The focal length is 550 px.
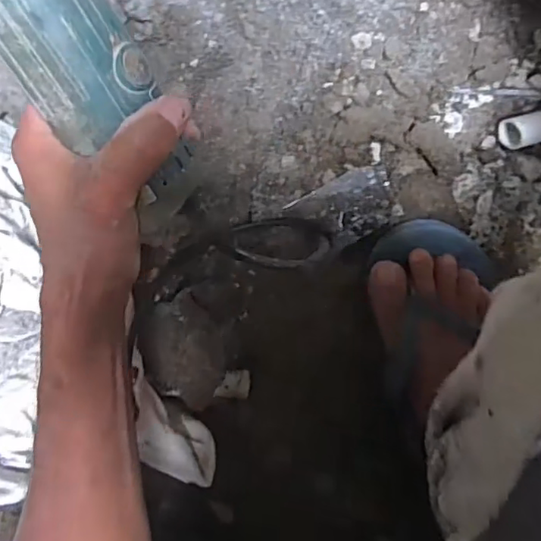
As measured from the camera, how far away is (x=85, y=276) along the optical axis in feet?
0.89

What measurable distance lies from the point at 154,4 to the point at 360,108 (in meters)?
0.20

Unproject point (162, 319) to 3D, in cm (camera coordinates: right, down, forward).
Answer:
(-9.8, 3.8, 49.3)

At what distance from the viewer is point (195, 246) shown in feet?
1.64

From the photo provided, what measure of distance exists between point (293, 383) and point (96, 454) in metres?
0.31

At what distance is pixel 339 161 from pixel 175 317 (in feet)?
0.65

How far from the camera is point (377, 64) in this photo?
1.574ft

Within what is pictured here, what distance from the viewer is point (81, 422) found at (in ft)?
0.97

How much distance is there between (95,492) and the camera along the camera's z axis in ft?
1.01

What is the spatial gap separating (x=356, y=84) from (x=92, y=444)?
352 millimetres

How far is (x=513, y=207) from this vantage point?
540mm

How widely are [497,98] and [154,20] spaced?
307mm

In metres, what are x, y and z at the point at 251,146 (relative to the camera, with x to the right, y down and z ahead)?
(-0.019, -0.113, 0.487)

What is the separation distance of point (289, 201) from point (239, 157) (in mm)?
58

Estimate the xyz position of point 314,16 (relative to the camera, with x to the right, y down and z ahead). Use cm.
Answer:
(3.8, -22.7, 47.0)

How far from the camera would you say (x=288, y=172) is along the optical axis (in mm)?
492

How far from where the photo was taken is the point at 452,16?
1.562 feet

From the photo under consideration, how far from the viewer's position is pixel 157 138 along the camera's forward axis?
246 millimetres
